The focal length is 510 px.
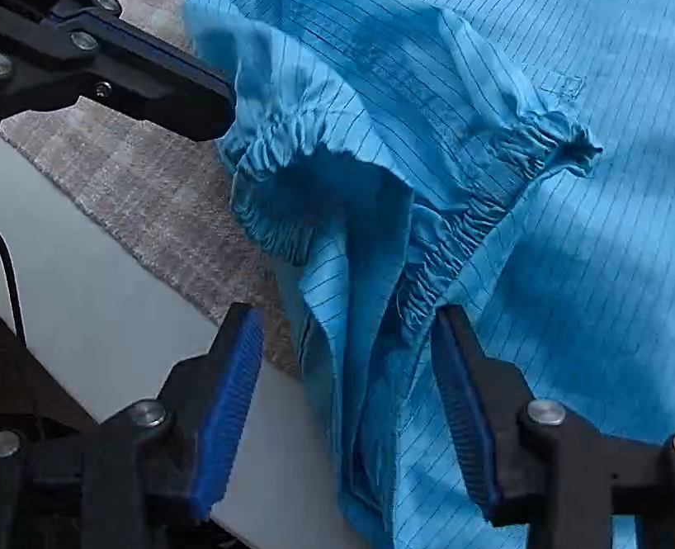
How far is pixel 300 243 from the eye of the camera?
0.170 meters

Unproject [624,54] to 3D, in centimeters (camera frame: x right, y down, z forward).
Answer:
(13.0, -9.4, 18.6)

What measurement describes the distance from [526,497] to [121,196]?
0.711ft

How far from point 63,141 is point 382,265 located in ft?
0.653

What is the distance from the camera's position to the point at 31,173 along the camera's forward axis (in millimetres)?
241

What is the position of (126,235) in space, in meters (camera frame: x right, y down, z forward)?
(-0.097, -0.015, 0.220)

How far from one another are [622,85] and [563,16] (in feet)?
0.163

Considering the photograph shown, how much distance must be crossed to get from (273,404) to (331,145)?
10.4 centimetres

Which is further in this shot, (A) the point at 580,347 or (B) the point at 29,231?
(B) the point at 29,231

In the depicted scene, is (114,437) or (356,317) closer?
(114,437)

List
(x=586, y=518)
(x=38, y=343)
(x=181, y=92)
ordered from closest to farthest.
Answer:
(x=586, y=518), (x=181, y=92), (x=38, y=343)

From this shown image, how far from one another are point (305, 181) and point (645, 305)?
0.121 metres

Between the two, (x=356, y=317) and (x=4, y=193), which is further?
(x=4, y=193)

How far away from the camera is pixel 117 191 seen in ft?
0.746

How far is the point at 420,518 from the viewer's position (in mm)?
153

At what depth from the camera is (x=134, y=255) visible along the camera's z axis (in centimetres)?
21.7

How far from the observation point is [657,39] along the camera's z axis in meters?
0.182

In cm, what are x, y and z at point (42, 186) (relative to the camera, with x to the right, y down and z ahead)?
(-15.9, -4.1, 23.7)

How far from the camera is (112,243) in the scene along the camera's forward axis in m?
0.221

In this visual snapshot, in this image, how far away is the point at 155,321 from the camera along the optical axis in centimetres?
20.8

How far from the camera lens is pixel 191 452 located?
7.9cm

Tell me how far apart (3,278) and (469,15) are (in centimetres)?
26.8

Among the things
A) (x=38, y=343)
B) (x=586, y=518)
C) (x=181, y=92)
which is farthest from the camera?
(x=38, y=343)
